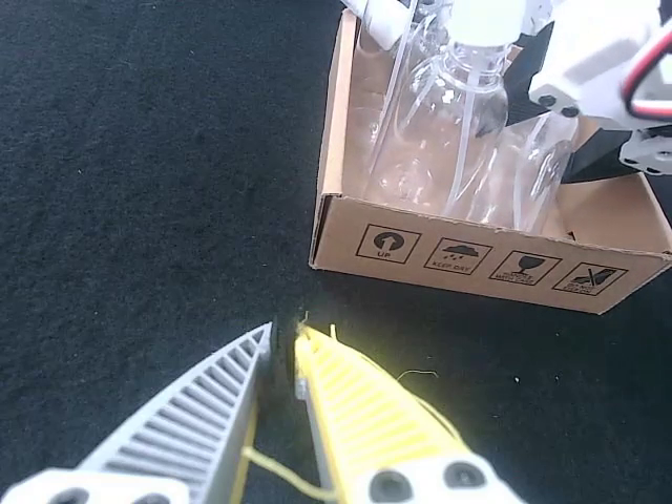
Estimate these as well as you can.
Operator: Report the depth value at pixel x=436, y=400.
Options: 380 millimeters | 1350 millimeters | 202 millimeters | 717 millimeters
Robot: 202 millimeters
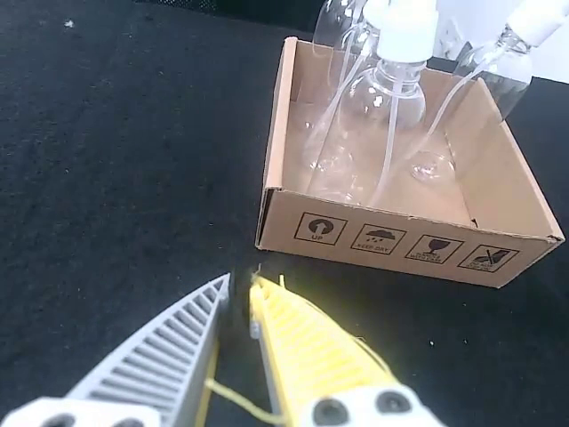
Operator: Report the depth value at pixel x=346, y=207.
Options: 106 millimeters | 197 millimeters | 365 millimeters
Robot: 197 millimeters
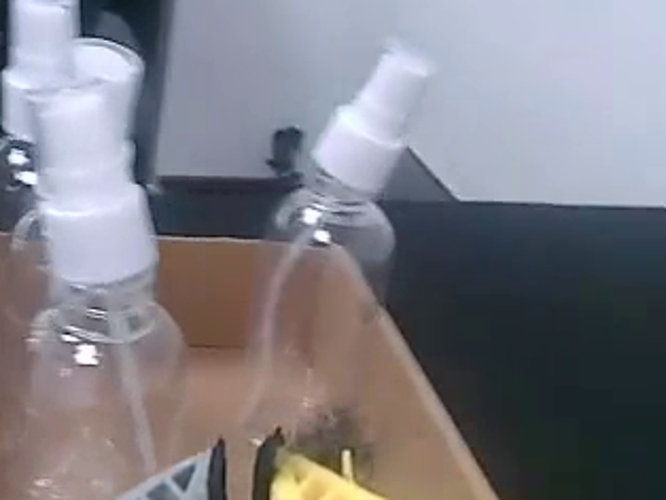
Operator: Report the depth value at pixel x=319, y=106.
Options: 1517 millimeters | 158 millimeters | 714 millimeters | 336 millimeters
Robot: 1517 millimeters
